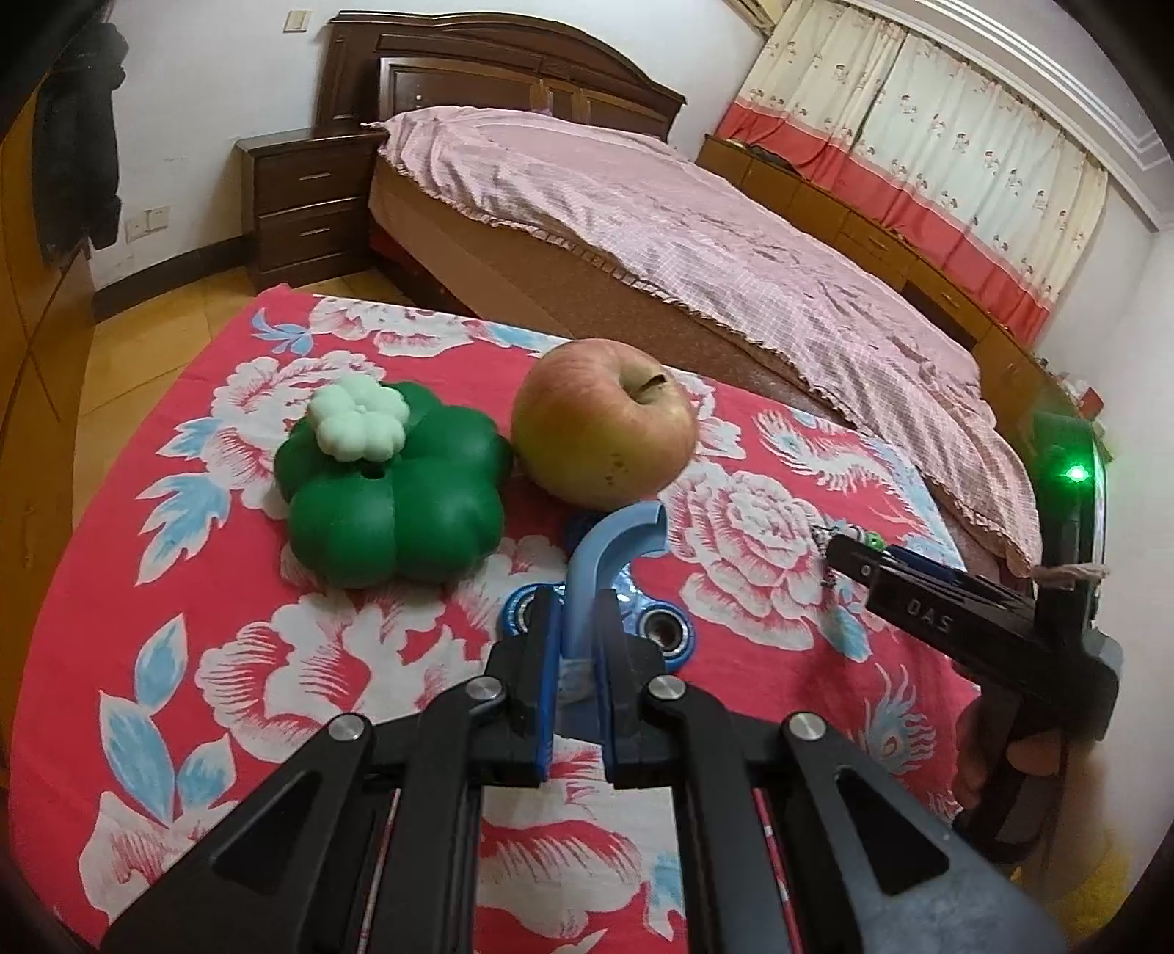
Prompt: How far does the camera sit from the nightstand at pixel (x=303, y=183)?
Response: 913mm.

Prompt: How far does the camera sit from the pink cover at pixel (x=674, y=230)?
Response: 780mm.

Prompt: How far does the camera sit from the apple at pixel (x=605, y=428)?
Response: 153mm.

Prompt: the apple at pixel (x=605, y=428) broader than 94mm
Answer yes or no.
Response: No.

